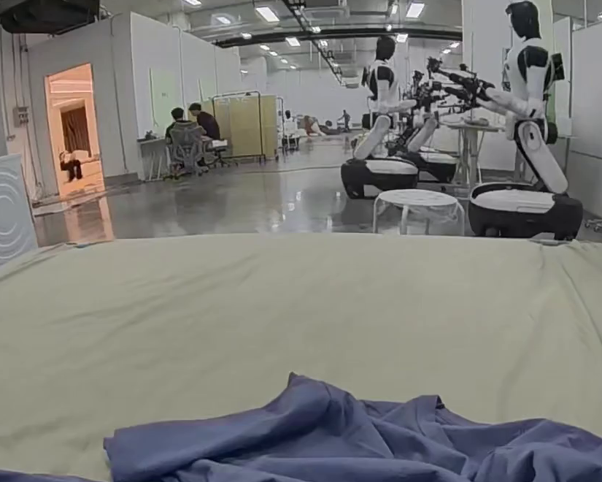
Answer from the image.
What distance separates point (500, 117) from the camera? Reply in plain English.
Point (500, 117) sits about 3.46 m away.
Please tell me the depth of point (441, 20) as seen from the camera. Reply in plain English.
Roughly 7.38 m.
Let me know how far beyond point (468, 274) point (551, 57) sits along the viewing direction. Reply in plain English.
It's 1.26 m deeper.
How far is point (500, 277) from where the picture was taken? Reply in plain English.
0.70 m or so.
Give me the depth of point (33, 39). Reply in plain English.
It's 6.44 m away.
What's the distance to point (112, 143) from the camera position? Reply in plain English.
Point (112, 143) sits about 6.99 m away.
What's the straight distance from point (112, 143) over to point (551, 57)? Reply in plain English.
My estimate is 6.92 m.
